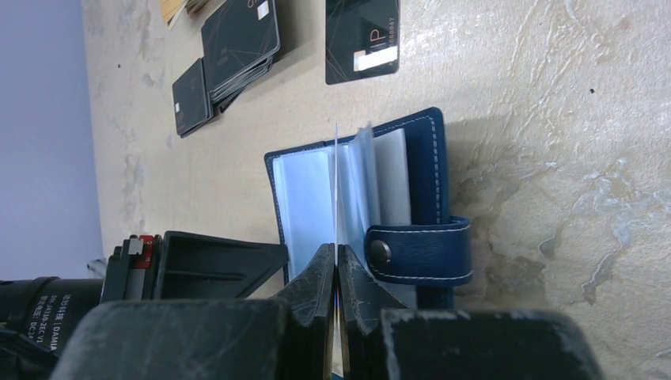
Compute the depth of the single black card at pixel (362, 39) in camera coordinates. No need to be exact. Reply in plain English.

From the lens, the single black card at pixel (362, 39) is about 0.20 m away.

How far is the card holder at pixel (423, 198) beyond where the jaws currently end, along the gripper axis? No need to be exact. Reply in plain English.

Ignoring sideways offset, the card holder at pixel (423, 198) is ahead of the fingertips along the approach axis by 0.01 m.

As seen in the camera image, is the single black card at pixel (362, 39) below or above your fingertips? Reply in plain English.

The single black card at pixel (362, 39) appears above the fingertips in the camera image.

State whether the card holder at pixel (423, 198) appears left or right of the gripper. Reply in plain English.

The card holder at pixel (423, 198) is positioned to the gripper's right.

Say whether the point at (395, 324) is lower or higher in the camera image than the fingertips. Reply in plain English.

In the camera image, the point at (395, 324) appears lower than the fingertips.

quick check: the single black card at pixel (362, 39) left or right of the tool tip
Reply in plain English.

To center on the single black card at pixel (362, 39), the arm must translate right.

